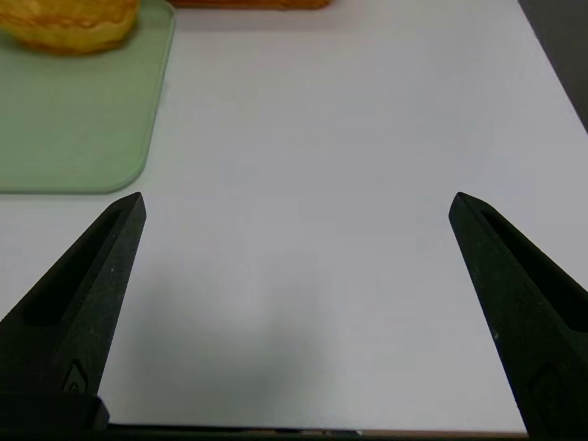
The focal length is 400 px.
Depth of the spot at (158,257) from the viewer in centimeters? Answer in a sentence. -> I'd say 29.0 centimetres.
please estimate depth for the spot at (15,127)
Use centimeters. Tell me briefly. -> 34.4 centimetres, roughly.
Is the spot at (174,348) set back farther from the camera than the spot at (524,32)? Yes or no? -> No.
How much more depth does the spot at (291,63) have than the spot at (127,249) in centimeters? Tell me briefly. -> About 31.0 centimetres further away.
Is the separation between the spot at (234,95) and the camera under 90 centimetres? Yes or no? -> Yes.
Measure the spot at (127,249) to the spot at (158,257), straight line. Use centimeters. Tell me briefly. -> Somewhere around 19.8 centimetres.
